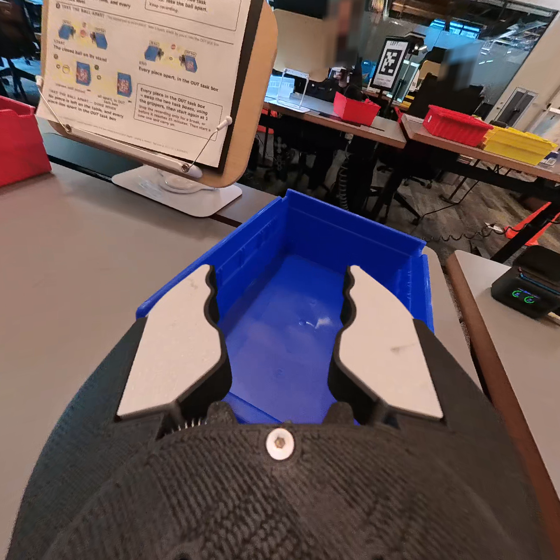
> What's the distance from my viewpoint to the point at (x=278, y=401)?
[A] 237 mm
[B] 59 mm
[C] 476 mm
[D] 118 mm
[A]
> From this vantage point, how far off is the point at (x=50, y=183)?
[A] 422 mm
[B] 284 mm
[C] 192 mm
[A]
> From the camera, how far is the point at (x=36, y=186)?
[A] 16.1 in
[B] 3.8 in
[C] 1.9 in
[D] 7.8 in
[A]
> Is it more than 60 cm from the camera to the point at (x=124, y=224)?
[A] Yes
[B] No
[B]
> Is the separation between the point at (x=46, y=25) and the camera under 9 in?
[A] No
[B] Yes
[A]
